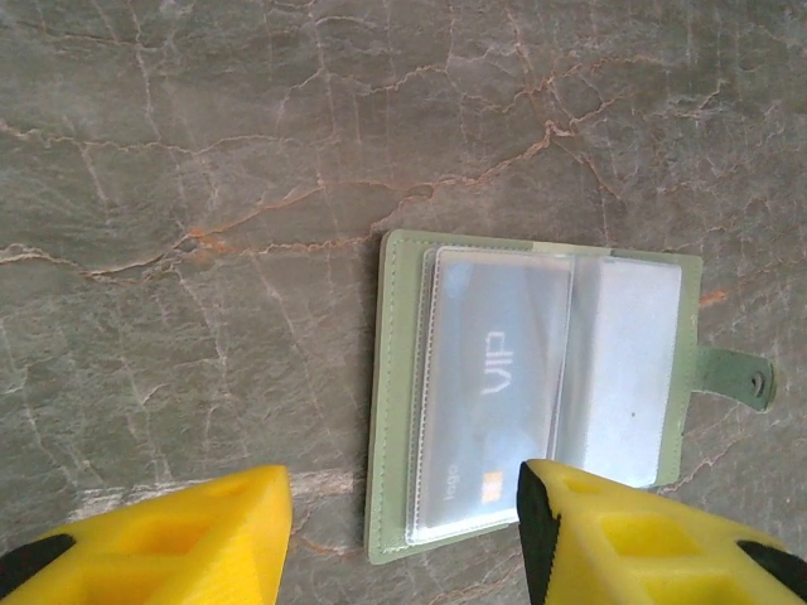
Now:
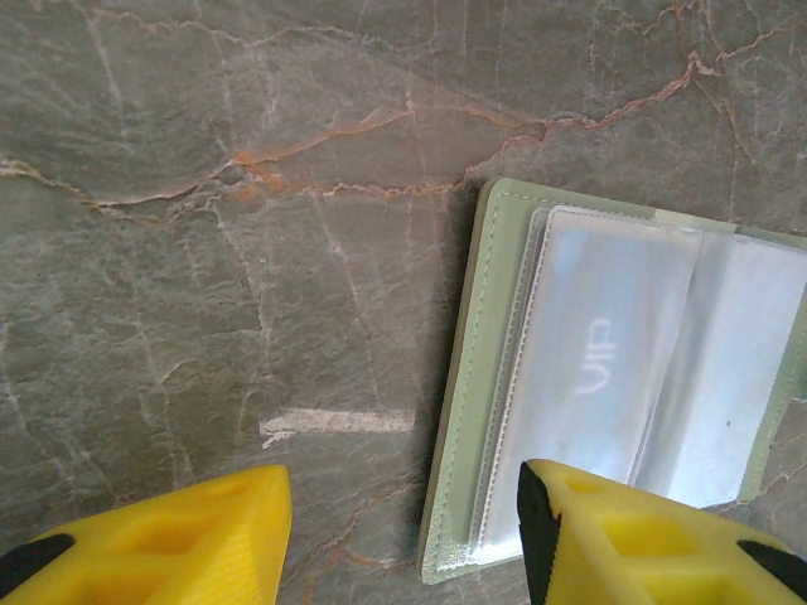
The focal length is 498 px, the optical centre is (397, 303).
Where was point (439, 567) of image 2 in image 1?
[384, 549]
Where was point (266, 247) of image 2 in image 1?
[218, 295]
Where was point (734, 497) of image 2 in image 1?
[653, 480]
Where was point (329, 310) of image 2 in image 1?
[271, 340]
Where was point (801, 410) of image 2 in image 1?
[709, 401]
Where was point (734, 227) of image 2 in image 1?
[609, 250]
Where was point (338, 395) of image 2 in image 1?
[284, 406]
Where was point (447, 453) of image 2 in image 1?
[378, 449]
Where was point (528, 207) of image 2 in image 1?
[421, 249]
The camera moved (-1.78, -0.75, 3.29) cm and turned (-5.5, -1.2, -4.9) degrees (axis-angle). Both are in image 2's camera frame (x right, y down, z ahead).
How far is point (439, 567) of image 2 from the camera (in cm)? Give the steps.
Same point in image 1: (384, 549)
Lens distortion: small
Without the rotation = (384, 549) rotated by (5.5, 1.2, 4.9) degrees = (377, 490)
Parallax in y = 490 - 567 = -77 px
Pixels from centre = 490 - 303 = 187 px
Depth = (focal length * move down - pixels from centre * move ahead) / parallax = (498 * (-0.75) - 187 * 3.29) / (-77) = (-373.5 - 615.23) / (-77) = -988.73 / (-77) = 12.8 cm
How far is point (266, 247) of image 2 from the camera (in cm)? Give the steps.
Same point in image 1: (218, 295)
Lens distortion: small
Without the rotation = (218, 295) rotated by (5.5, 1.2, 4.9) degrees = (232, 232)
Parallax in x = 232 - 266 = -34 px
Pixels from centre = 232 - 397 = -165 px
Depth = (focal length * move right - pixels from centre * move ahead) / parallax = (498 * (-1.78) - (-165) * 3.29) / (-34) = (-886.44 - (-542.85)) / (-34) = -343.59 / (-34) = 10.1 cm
